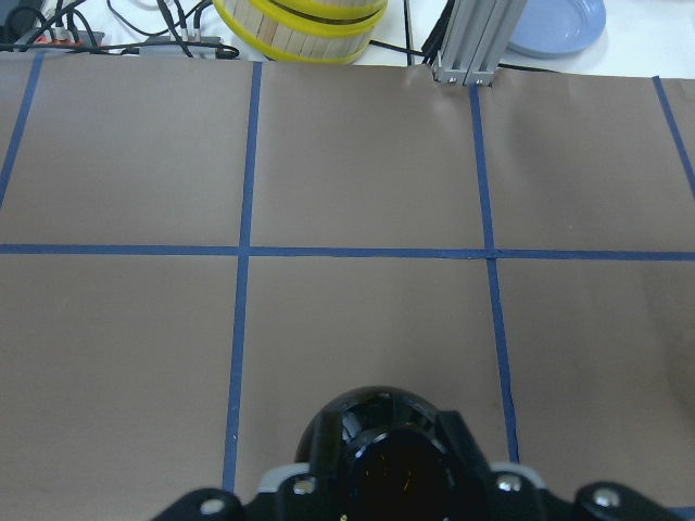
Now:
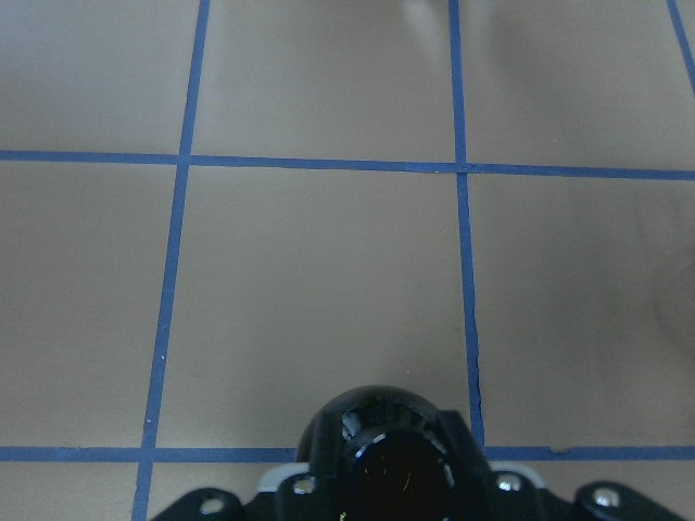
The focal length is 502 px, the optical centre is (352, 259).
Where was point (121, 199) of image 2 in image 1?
[189, 289]
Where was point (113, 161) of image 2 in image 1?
[180, 253]
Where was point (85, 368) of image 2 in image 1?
[165, 449]
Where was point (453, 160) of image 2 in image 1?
[482, 246]
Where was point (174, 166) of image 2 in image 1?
[235, 257]
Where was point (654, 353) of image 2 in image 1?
[669, 420]
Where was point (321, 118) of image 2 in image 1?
[364, 210]
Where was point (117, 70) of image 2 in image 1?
[180, 168]
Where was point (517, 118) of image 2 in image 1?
[536, 207]
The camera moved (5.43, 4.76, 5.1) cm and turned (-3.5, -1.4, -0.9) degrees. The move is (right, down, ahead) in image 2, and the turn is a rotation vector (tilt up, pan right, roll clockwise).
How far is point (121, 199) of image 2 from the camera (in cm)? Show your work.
In image 1: (189, 289)
Lens distortion: small
Corrected for the turn = (189, 289) rotated by (3.5, 1.4, 0.9) degrees = (203, 256)
Shift in x = 203 - 121 = 82 px
Pixels from centre = 203 - 352 = -149 px
Depth = (focal length × move right - pixels from centre × move ahead) / shift = (502 × 5.43 - (-149) × 5.1) / 82 = (2725.86 - (-759.9)) / 82 = 3485.76 / 82 = 42.5 cm
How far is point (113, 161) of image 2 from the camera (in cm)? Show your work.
In image 1: (180, 253)
Lens distortion: small
Corrected for the turn = (180, 253) rotated by (3.5, 1.4, 0.9) degrees = (194, 220)
Shift in x = 194 - 113 = 81 px
Pixels from centre = 194 - 352 = -158 px
Depth = (focal length × move right - pixels from centre × move ahead) / shift = (502 × 5.43 - (-158) × 5.1) / 81 = (2725.86 - (-805.8)) / 81 = 3531.66 / 81 = 43.6 cm
